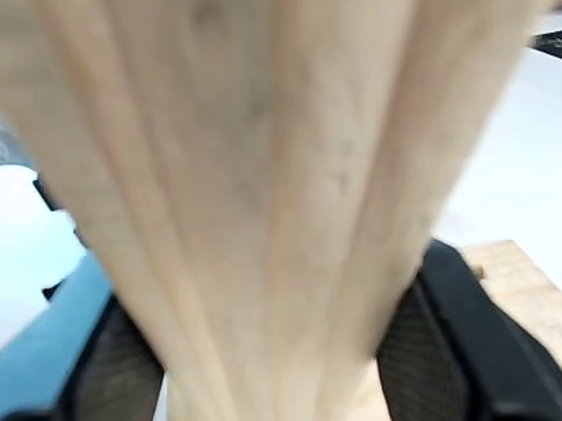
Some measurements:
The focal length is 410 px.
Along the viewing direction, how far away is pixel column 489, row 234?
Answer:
0.292 meters
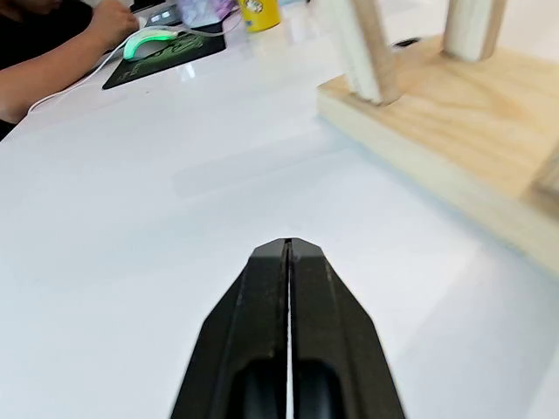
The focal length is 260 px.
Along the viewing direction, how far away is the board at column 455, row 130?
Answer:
0.164 meters
